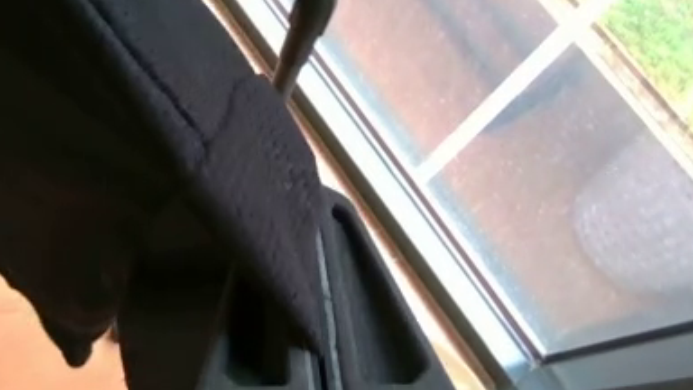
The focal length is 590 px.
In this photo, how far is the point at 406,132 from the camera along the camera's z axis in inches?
55.31

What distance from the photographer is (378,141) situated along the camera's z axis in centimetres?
138.9

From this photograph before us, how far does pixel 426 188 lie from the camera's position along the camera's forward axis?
1.374 metres

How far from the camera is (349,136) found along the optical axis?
1.378m
